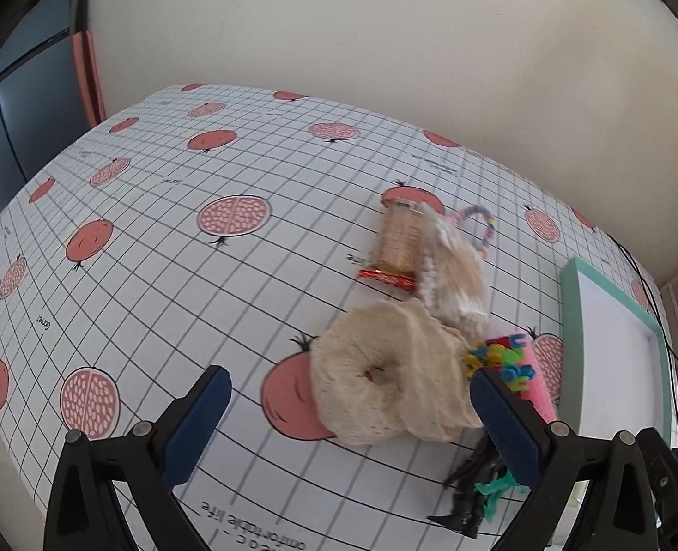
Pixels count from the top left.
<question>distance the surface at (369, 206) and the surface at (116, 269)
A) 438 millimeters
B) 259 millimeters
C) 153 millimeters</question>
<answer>B</answer>
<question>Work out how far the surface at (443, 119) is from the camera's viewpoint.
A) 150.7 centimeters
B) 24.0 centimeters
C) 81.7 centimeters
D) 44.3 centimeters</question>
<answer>D</answer>
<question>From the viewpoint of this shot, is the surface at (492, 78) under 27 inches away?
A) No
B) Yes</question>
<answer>B</answer>
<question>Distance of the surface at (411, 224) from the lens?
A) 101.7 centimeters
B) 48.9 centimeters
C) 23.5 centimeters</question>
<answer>C</answer>
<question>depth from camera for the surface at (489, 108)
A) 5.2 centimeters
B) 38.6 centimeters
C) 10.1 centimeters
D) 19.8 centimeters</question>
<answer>B</answer>
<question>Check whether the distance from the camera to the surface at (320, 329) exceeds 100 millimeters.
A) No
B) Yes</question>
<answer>B</answer>
